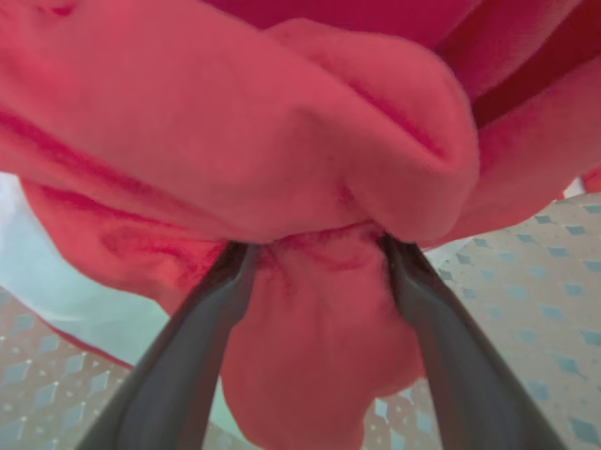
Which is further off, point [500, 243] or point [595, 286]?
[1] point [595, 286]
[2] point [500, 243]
2
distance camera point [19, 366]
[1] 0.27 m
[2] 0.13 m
2
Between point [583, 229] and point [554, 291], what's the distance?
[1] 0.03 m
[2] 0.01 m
1
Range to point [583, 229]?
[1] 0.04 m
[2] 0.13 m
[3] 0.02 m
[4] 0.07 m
2
